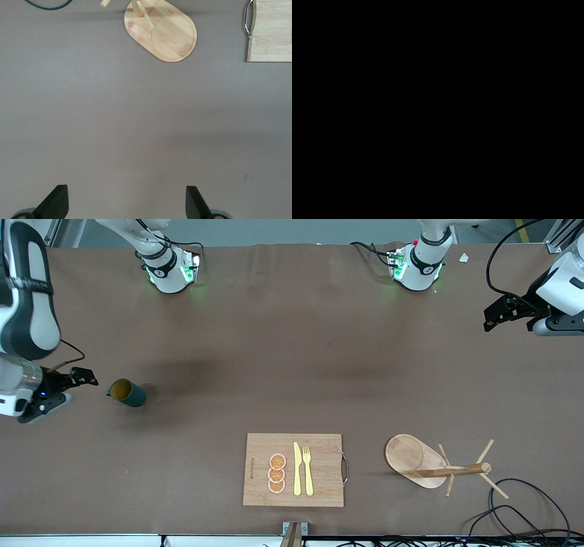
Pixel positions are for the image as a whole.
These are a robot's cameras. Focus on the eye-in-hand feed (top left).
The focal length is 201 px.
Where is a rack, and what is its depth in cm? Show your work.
Pixel: (161, 32)
Edges: (128, 5), (192, 50)
Span in the image = sqrt((192 - 128)**2 + (50 - 5)**2) = 78 px
Physical span ~ 22.0 cm
Distance from the camera = focal length * physical span / span in the image = 201 * 22.0 / 78 = 56.7 cm
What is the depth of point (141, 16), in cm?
55.7
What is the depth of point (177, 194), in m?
0.66
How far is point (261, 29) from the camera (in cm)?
54.8
